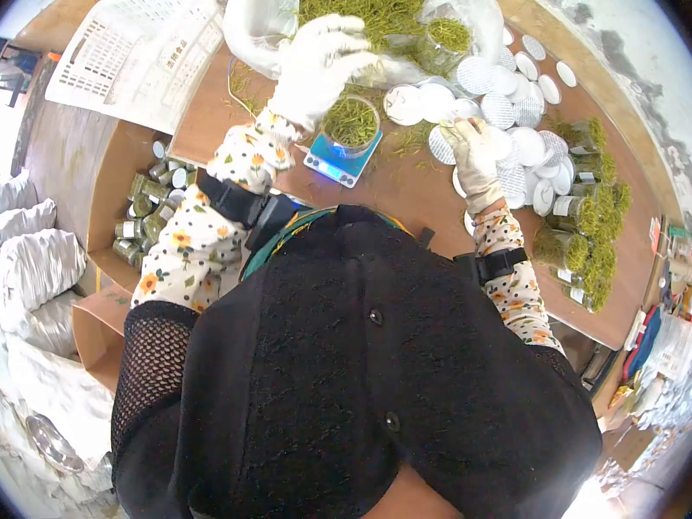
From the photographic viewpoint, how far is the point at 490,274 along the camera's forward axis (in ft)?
1.129

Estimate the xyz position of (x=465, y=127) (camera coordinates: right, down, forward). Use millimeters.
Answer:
(172, -187, 319)

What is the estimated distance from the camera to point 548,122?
17.90 inches

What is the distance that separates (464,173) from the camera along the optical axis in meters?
0.355

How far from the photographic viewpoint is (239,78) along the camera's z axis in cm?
43.0

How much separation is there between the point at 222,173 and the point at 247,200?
0.039m

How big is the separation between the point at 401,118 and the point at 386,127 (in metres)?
0.034

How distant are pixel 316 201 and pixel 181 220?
0.300 m

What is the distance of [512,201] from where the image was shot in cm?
47.3

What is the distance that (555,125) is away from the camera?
1.498 ft

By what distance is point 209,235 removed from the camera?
23.4cm

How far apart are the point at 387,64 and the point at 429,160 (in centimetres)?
21.0

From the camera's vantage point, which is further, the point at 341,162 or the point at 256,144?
the point at 341,162

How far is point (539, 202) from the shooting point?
1.548 feet

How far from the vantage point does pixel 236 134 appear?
225mm

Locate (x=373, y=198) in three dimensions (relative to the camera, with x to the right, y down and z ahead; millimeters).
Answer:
(51, -115, 491)

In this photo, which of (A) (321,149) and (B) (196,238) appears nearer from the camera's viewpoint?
(B) (196,238)

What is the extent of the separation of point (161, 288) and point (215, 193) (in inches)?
4.14

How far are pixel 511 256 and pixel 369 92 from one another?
1.295 feet

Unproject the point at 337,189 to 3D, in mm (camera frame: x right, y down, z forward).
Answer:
(-16, -131, 487)

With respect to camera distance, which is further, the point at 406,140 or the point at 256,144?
the point at 406,140
